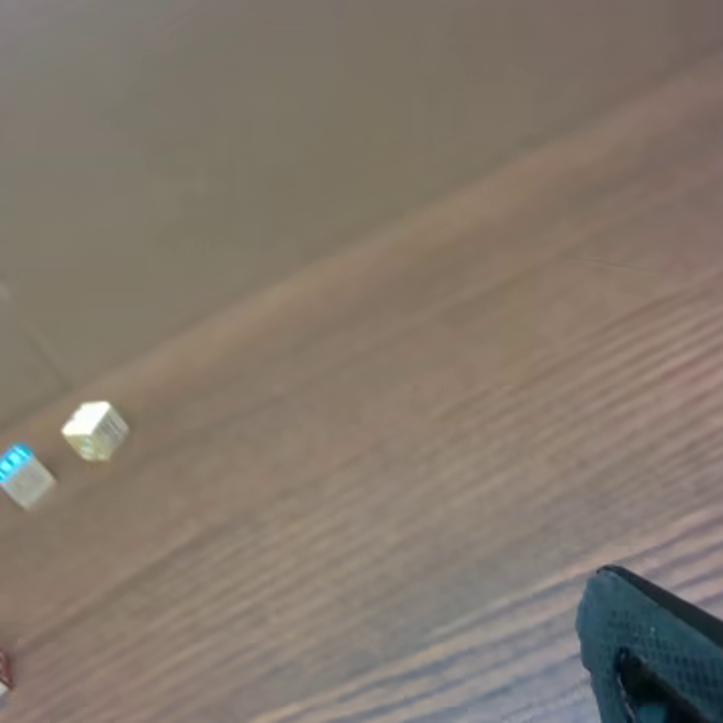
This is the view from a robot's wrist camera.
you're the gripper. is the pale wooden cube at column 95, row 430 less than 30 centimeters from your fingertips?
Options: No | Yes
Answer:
No
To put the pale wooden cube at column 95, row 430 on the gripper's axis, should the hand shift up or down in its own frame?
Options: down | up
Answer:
down
